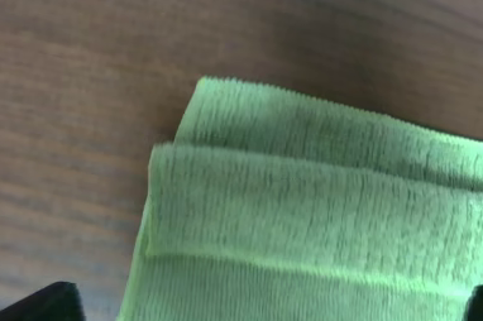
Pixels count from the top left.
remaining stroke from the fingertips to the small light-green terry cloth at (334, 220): 9.0 centimeters
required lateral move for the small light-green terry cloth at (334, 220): Right
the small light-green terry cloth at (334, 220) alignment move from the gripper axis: 3.1 centimeters to the right, 3.8 centimeters down
